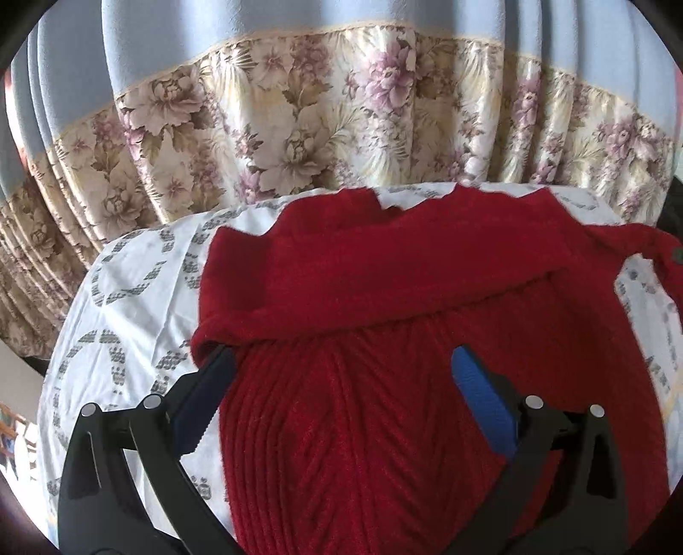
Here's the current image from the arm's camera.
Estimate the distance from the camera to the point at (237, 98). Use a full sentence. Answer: From the viewpoint of this photo, the point at (237, 98) is 0.322 metres away.
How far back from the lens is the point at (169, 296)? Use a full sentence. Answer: From the viewpoint of this photo, the point at (169, 296) is 0.247 metres away.
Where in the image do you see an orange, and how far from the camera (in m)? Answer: I don't see an orange.
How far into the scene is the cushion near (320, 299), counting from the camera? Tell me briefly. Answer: This photo doesn't show any cushion.
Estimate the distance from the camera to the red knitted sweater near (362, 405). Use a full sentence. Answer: In camera coordinates, the red knitted sweater near (362, 405) has a depth of 0.153 metres.
